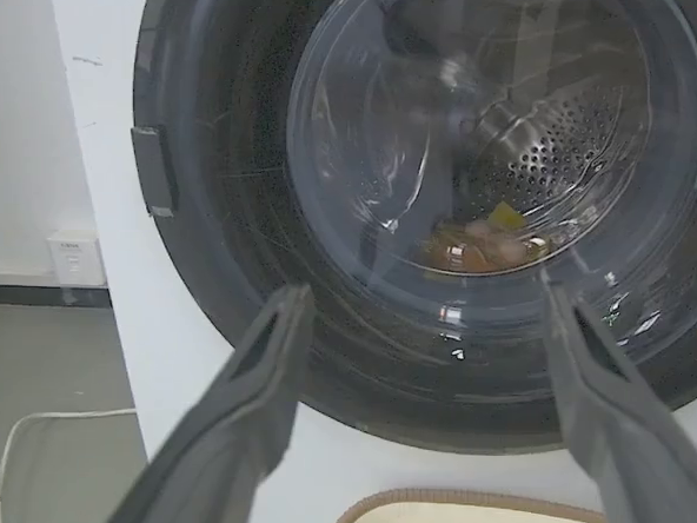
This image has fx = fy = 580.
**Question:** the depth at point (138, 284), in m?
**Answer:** 0.495 m.

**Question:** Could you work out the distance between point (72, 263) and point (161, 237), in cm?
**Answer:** 79.2 cm.

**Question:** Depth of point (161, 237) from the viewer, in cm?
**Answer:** 44.3 cm.

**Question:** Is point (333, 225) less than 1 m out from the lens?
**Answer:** Yes.

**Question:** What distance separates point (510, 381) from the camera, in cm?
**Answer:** 45.4 cm.

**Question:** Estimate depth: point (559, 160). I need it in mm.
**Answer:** 437 mm.

